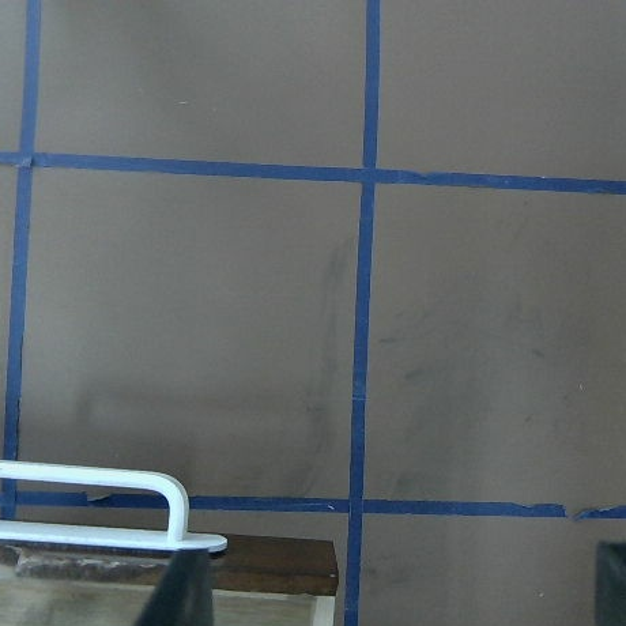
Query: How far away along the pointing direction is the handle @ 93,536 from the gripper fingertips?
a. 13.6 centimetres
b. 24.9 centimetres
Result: a
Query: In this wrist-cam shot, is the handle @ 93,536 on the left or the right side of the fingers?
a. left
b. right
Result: a
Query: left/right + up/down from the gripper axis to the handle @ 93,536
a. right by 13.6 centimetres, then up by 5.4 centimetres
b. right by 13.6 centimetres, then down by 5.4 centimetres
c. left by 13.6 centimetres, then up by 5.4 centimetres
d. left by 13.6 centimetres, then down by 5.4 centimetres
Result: d
